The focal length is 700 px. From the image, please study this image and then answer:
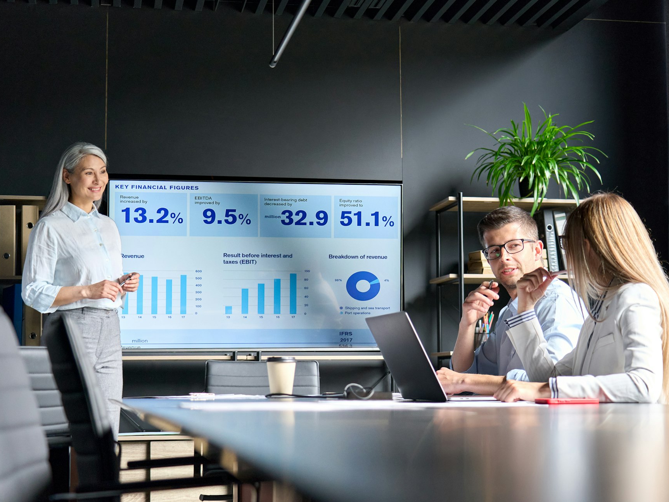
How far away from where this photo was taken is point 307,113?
15.4 ft

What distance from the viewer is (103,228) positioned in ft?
10.5

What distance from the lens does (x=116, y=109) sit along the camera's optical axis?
4521 millimetres

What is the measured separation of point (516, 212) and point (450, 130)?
7.24ft

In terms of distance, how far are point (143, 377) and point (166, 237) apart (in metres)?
0.88

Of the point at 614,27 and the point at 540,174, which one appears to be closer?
the point at 540,174

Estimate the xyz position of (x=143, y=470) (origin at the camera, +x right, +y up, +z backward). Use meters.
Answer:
(-1.03, -1.19, -3.80)

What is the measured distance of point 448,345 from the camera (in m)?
4.62

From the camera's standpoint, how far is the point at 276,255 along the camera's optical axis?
447cm

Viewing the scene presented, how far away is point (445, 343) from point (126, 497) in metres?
2.17

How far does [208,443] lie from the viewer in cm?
69

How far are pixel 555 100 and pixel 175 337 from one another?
10.0ft

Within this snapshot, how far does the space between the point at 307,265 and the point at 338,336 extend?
1.63 ft

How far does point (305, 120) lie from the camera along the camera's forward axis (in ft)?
15.4

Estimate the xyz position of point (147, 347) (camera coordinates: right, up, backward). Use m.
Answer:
(-1.13, -0.58, -4.26)

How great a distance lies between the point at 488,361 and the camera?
8.94ft

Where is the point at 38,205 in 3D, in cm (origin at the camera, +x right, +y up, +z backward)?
(-177, 27, -420)

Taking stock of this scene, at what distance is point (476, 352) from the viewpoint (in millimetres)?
2767

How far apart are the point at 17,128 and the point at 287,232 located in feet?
5.95
